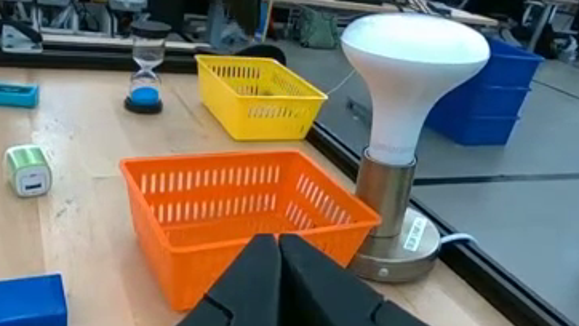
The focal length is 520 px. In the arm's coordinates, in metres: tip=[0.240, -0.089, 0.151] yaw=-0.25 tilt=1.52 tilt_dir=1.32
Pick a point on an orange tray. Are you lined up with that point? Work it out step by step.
Orange tray: at (247, 219)
Spot straight below the gripper: below the picture
Offset right in the picture ≈ 0.029 m
Offset up in the picture ≈ 0.272 m
Picture right, in the arm's axes = (cos(yaw), sin(yaw)) = (cos(-0.25), sin(-0.25)) = (0.969, -0.247)
Picture up, in the arm's axes = (-sin(yaw), cos(yaw)) = (0.247, 0.969)
Move = offset right * picture right + offset up * picture up = 0.029 * (0.969, -0.247) + 0.272 * (0.247, 0.969) = (0.095, 0.256) m
Goal = tip + move = (0.240, -0.089) + (0.095, 0.256) = (0.335, 0.167) m
Length of the move = sqrt(0.095^2 + 0.256^2) = 0.273 m
Lined up (within 0.02 m)? 0.273 >= 0.02, so no
